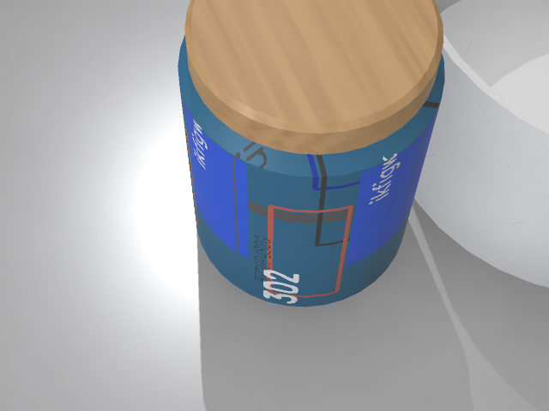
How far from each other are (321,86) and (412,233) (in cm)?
12.9

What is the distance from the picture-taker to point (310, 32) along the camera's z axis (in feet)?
0.935

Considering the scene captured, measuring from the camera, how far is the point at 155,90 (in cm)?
42.2

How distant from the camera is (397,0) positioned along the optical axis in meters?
0.292

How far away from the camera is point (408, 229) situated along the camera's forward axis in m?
0.389

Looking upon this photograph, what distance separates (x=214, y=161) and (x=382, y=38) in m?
0.064

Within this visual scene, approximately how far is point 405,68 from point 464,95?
0.152 ft

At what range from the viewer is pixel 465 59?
42.8 cm

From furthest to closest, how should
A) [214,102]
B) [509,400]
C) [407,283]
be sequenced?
1. [407,283]
2. [509,400]
3. [214,102]

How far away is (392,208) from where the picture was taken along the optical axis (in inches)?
12.64

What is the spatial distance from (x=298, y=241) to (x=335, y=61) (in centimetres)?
6.7

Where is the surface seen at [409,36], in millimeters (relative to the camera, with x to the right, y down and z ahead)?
(40, -50, 285)

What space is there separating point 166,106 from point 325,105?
0.159 m

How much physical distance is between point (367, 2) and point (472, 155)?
2.96 inches

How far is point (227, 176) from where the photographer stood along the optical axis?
0.300m

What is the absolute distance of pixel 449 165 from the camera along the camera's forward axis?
1.160 feet

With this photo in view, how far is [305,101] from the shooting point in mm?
272

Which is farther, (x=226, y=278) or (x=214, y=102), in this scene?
(x=226, y=278)

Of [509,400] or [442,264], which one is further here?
[442,264]

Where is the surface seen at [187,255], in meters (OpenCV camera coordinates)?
(-0.035, 0.020, 0.382)

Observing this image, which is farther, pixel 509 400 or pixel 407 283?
pixel 407 283

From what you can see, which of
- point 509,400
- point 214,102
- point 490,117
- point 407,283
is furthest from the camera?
point 407,283

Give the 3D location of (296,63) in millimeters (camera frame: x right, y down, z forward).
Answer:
(6, -41, 279)
